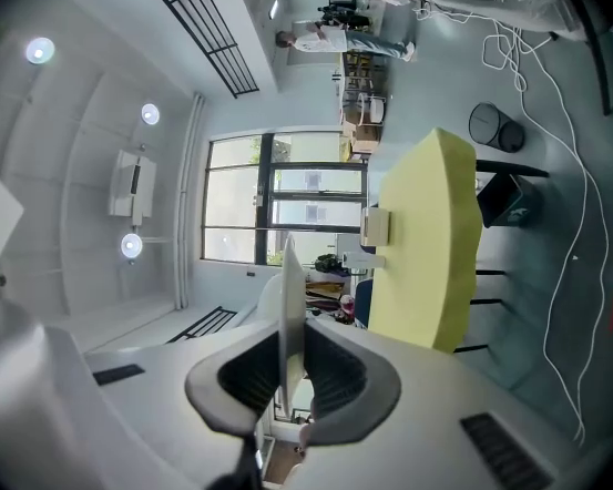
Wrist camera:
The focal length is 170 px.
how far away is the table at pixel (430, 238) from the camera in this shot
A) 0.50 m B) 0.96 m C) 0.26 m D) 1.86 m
A

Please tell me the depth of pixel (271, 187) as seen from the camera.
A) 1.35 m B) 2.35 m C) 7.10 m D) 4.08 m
D

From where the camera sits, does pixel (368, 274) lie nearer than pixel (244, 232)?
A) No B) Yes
B

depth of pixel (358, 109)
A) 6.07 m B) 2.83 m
B

